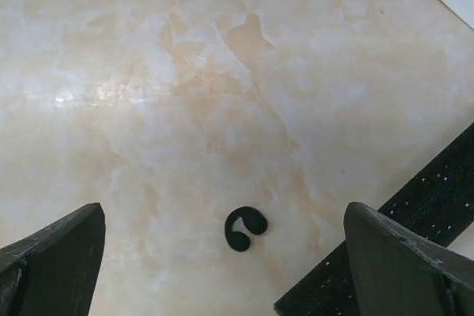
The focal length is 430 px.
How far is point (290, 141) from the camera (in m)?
0.275
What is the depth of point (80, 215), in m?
0.127
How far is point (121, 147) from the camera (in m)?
0.272
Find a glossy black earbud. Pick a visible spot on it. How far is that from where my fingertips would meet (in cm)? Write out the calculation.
Where the fingertips would meet: at (224, 214), depth ≈ 14.9 cm
Glossy black earbud: at (255, 221), depth ≈ 25.1 cm
Forward = object depth - fingertip depth = 25.1 - 14.9 = 10.2 cm
Right of the fingertips ≈ 1.5 cm
Down from the fingertips ≈ 1.8 cm
Straight-line distance = sqrt(forward^2 + right^2 + down^2) = sqrt(10.2^2 + 1.5^2 + 1.8^2) = 10.5 cm
